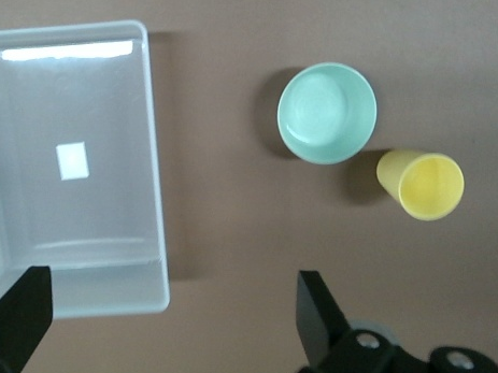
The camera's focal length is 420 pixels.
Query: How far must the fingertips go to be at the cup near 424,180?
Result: Roughly 43.0 cm.
